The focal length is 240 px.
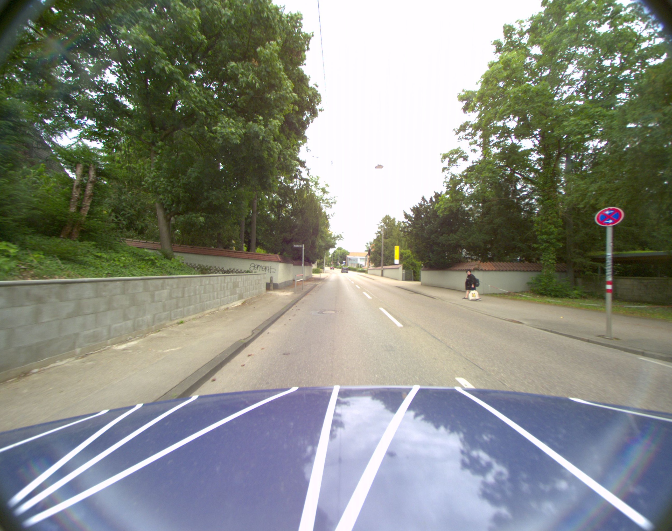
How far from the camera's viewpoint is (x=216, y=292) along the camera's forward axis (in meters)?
7.80

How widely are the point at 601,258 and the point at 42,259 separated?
22.8 meters

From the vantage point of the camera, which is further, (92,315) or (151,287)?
(151,287)

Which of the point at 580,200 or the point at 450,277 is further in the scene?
the point at 450,277

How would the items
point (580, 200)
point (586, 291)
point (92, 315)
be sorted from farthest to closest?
1. point (586, 291)
2. point (580, 200)
3. point (92, 315)

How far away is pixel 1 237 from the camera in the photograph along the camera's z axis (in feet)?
14.9

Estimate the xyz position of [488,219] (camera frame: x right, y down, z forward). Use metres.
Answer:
(10.62, -3.45, 16.63)

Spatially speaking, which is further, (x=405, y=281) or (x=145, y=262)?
(x=405, y=281)

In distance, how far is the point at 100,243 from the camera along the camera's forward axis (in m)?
7.25

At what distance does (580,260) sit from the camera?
1257 cm

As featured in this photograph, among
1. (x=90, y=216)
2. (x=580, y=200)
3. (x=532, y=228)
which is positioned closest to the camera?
(x=90, y=216)

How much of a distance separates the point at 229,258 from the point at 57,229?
8864mm

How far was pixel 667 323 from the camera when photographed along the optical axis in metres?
7.17

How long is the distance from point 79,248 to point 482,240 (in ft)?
60.9

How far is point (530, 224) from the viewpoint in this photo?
53.4ft

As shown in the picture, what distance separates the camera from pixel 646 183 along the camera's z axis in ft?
24.9

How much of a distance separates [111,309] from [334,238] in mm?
26977

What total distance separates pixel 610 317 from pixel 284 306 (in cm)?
1170

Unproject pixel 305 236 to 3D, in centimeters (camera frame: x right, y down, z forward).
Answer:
(-225, -222, 1678)

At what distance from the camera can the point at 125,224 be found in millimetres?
9172

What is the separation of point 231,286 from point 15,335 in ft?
19.6

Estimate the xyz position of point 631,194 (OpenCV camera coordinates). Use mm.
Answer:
(9627, -2400, 7721)

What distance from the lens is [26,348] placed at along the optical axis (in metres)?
3.04
